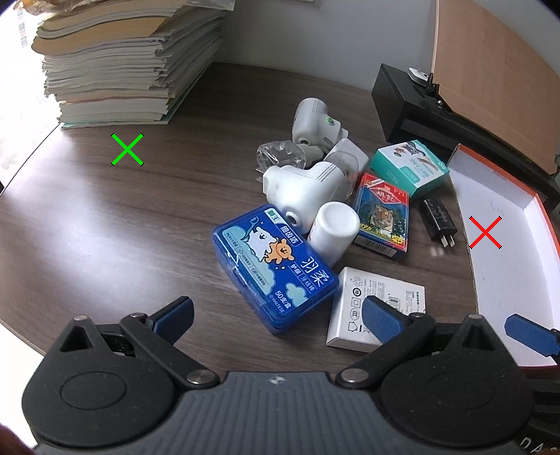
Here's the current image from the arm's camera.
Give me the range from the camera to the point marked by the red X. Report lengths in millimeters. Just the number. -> 285
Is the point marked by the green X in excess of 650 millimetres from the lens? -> no
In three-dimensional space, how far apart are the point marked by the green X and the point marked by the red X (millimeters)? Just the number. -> 495
